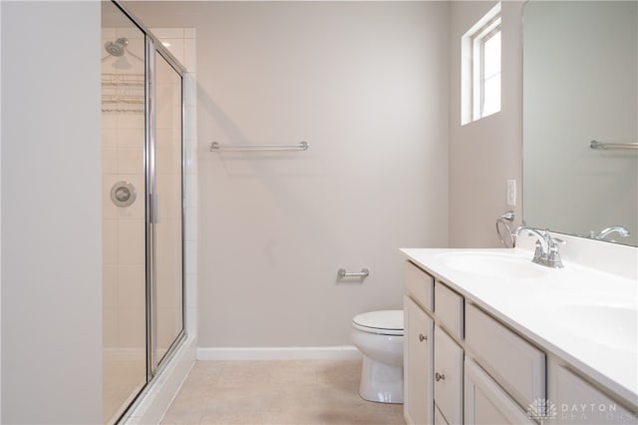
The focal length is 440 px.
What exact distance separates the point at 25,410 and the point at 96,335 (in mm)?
365

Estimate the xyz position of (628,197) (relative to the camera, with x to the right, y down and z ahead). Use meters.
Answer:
(0.90, -0.05, 1.27)

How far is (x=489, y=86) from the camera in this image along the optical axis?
2.47 m

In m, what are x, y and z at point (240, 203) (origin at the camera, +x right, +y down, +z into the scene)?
(-0.51, -0.06, 2.84)

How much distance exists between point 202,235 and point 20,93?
1895 mm

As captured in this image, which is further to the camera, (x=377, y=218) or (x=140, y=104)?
(x=377, y=218)

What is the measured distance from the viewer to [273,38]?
2822mm

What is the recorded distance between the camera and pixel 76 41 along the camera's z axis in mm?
1256

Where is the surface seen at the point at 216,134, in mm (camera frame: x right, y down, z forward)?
(-662, -507, 2826)

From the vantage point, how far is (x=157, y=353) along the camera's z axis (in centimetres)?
225

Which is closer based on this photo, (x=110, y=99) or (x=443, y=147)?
(x=110, y=99)

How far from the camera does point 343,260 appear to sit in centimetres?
288

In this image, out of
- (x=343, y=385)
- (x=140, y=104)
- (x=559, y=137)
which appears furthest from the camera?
(x=343, y=385)

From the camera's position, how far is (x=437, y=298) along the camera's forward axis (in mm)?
1491

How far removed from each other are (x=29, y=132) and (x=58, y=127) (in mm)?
123

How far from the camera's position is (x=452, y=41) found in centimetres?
279

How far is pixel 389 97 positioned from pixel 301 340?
1702 mm

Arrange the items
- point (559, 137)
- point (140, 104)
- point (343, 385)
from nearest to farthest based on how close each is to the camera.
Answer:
point (559, 137) → point (140, 104) → point (343, 385)

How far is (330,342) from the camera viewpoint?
9.48ft

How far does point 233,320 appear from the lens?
2875 millimetres

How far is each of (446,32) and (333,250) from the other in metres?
1.60

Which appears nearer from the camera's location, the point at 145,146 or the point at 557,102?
the point at 557,102

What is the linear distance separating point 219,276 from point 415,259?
1.56 metres
